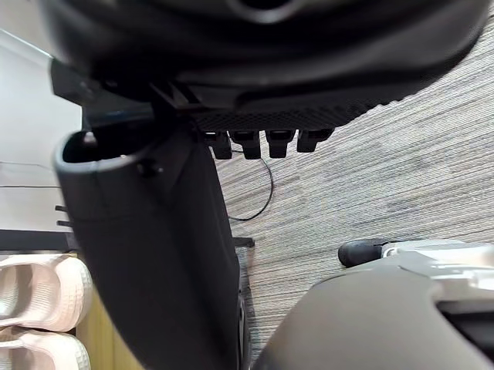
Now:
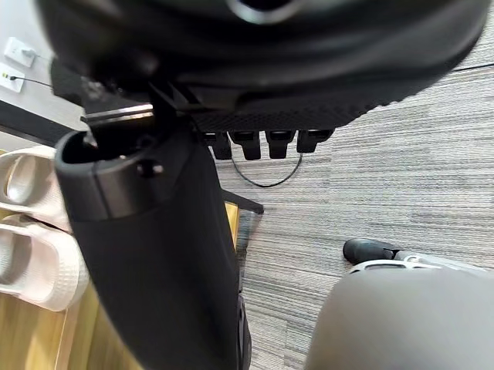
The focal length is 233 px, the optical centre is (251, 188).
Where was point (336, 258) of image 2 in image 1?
[335, 268]
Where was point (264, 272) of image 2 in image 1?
[273, 304]
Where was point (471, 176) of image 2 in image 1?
[424, 155]
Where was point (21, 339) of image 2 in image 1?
out of view
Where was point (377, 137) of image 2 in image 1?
[332, 145]
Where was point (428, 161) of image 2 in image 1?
[383, 153]
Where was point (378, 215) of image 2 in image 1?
[358, 215]
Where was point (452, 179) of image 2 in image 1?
[409, 162]
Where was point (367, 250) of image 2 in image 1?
[359, 251]
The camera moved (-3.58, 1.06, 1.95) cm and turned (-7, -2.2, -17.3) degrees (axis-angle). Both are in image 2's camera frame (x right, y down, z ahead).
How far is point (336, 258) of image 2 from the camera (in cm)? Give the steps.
In image 1: (335, 268)
Lens distortion: small
Without the rotation = (335, 268) rotated by (7, 2.2, 17.3) degrees = (319, 260)
Disparity in x = 319 − 336 = -17 px
Pixels from centre = 319 − 251 = 68 px
Depth = (focal length × move right − pixels from centre × move ahead) ÷ disparity = (233 × (-3.58) − 68 × 1.95) ÷ (-17) = (-834.14 − 132.6) ÷ (-17) = -966.74 ÷ (-17) = 56.9 cm
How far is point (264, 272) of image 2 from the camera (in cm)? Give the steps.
In image 1: (273, 304)
Lens distortion: small
Without the rotation = (273, 304) rotated by (7, 2.2, 17.3) degrees = (251, 273)
Disparity in x = 251 − 264 = -13 px
Pixels from centre = 251 − 251 = 0 px
Depth = (focal length × move right − pixels from centre × move ahead) ÷ disparity = (233 × (-3.58) − 0 × 1.95) ÷ (-13) = (-834.14 − 0) ÷ (-13) = -834.14 ÷ (-13) = 64.2 cm
